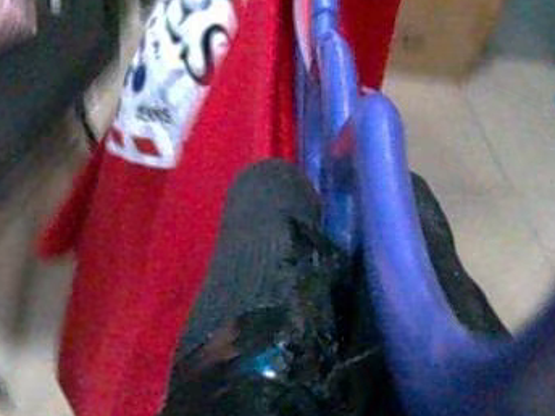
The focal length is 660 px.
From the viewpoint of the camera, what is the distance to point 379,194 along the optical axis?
7.4 cm

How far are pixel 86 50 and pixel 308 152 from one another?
0.82m

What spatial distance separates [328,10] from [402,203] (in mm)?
59

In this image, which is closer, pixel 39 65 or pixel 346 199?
pixel 346 199

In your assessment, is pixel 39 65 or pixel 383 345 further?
pixel 39 65

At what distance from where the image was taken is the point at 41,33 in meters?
0.87

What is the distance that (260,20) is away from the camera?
0.14 m

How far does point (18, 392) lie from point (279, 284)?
96.6cm

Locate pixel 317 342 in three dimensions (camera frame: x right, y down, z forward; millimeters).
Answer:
(4, 13, 66)

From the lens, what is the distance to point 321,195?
8.9cm

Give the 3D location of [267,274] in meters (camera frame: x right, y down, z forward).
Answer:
(-0.001, 0.007, 0.067)

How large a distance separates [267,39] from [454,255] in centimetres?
7.9

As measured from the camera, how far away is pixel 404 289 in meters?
0.07

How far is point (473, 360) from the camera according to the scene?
0.07m

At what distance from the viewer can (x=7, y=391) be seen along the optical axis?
36.42 inches

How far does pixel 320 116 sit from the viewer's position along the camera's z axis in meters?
0.11

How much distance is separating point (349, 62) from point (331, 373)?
5.7 cm

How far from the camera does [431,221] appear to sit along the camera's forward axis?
7.7 centimetres

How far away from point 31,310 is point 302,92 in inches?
38.72

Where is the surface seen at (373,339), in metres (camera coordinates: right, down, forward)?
(0.010, 0.013, 0.069)
